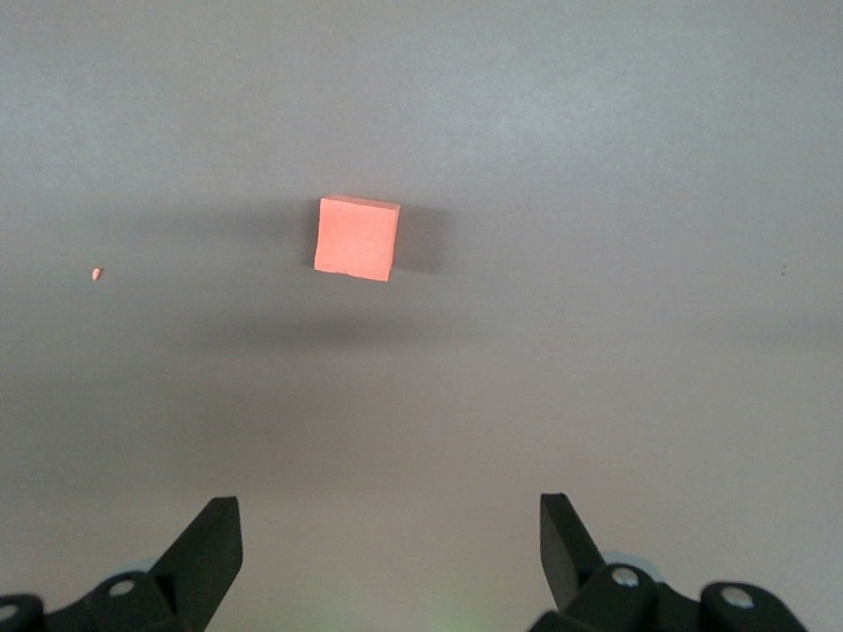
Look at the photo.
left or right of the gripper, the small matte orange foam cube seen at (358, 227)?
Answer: Left.
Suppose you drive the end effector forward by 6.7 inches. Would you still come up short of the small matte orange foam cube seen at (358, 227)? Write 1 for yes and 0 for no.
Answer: 1
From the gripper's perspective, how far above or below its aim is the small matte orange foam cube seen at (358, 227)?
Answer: 4.1 inches up.
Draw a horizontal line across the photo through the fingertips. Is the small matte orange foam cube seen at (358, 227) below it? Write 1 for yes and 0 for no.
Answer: 0.
